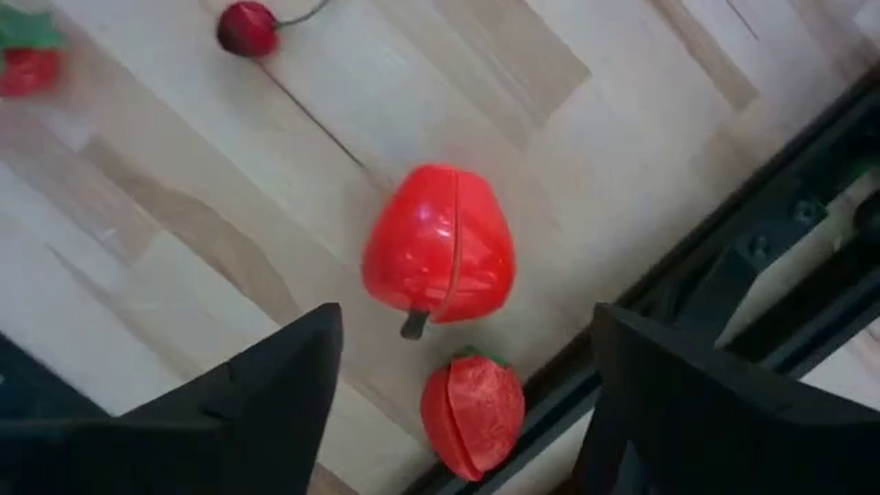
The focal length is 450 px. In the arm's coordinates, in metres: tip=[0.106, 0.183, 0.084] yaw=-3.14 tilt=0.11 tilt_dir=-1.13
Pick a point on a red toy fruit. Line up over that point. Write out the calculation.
Red toy fruit: at (437, 268)
Going straight down, the gripper lands at: (476, 265)
Offset right in the picture ≈ -0.013 m
Offset up in the picture ≈ -0.002 m
Picture right, in the arm's axes = (cos(yaw), sin(yaw)) = (cos(-3.14), sin(-3.14)) = (-1.000, -0.002)
Picture up, in the arm's axes = (-sin(yaw), cos(yaw)) = (0.002, -1.000)
Move = offset right × picture right + offset up × picture up = -0.013 × (-1.000, -0.002) + (-0.002) × (0.002, -1.000) = (0.013, 0.002) m
Goal = tip + move = (0.106, 0.183) + (0.013, 0.002) = (0.119, 0.185) m
Length of the move = √(0.013² + 0.002²) = 0.013 m
Lined up before moving (within 0.02 m)? 0.013 < 0.02, so yes
